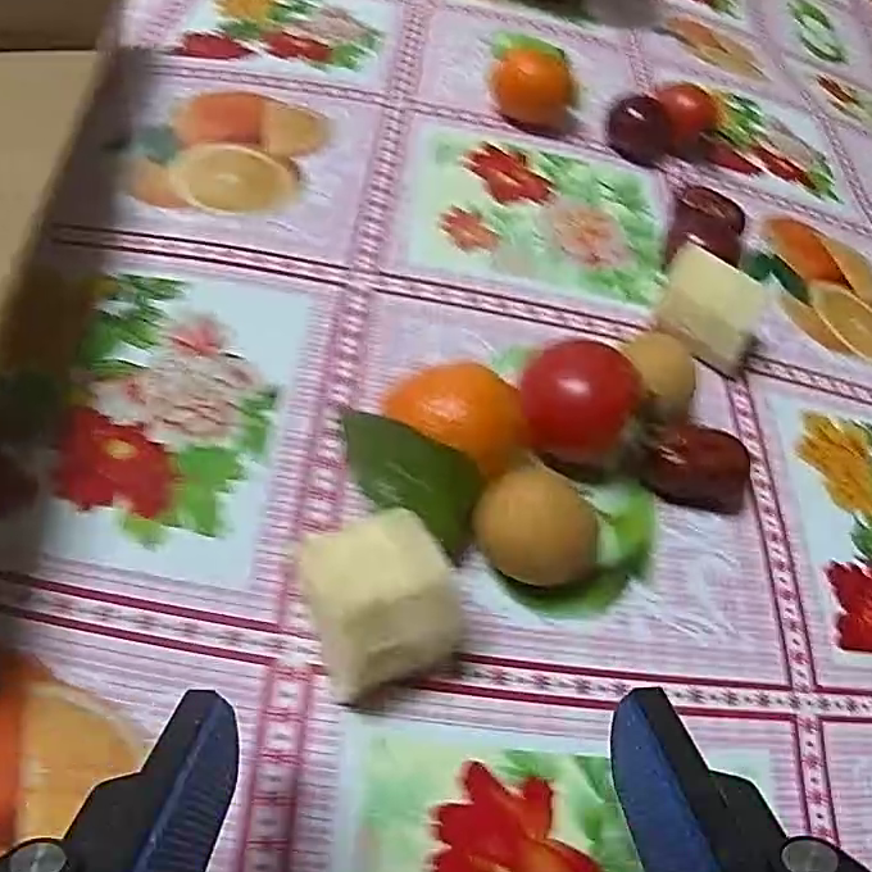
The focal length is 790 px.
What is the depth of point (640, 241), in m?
0.28
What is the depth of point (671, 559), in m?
0.19
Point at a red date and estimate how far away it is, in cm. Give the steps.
Location: (693, 466)
Opposite edges: (688, 506), (704, 427)
Size in pixels = sqrt((704 - 688)^2 + (506 - 427)^2) = 81 px
Real size: about 2.1 cm
Depth = focal length * real size / size in pixels = 790 * 2.1 / 81 = 20.5 cm
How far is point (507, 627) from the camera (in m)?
0.17
